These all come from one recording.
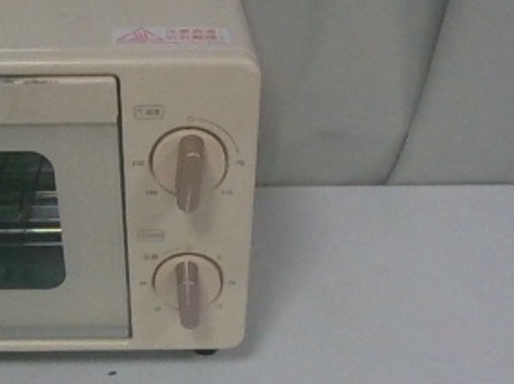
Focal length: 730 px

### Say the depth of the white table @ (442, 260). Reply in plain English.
Roughly 55.8 cm.

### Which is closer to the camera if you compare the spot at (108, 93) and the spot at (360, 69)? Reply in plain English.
It looks like the spot at (108, 93) is nearer.

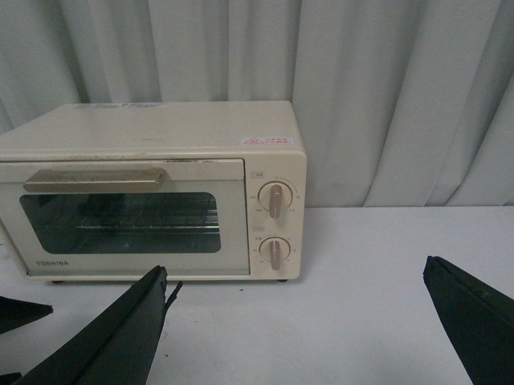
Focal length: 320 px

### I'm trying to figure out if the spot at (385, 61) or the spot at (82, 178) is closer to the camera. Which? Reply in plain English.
That would be the spot at (82, 178).

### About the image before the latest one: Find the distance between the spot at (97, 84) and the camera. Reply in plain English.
About 31.6 cm from the camera.

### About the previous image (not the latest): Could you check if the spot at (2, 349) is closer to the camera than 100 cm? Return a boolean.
True

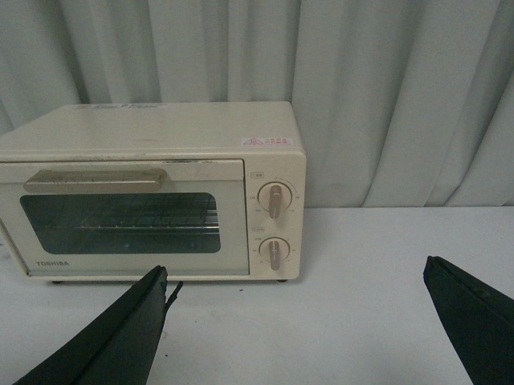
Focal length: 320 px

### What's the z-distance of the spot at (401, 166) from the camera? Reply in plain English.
Roughly 53.9 cm from the viewpoint.

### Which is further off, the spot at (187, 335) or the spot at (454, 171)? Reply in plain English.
That would be the spot at (454, 171).

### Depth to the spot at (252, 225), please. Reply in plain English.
About 37.0 cm from the camera.

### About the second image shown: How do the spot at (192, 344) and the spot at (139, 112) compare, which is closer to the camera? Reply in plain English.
The spot at (192, 344) is nearer.

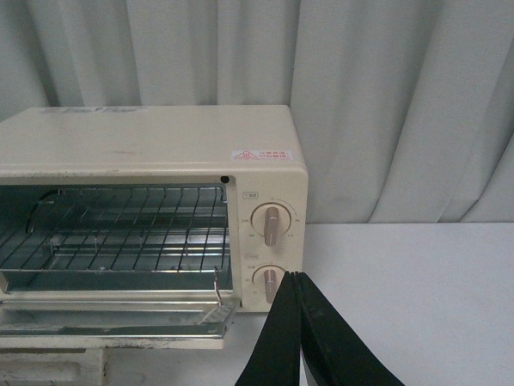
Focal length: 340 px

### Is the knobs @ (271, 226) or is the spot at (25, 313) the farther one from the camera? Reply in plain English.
Farther: the spot at (25, 313)

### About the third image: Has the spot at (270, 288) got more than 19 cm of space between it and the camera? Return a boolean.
True

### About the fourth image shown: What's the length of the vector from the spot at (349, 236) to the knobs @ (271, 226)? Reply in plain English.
Around 29.0 cm, point to point.

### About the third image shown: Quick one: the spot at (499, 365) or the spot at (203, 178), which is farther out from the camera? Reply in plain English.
The spot at (203, 178) is the farther one.

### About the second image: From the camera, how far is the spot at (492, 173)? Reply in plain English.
Looks like 55.2 cm.

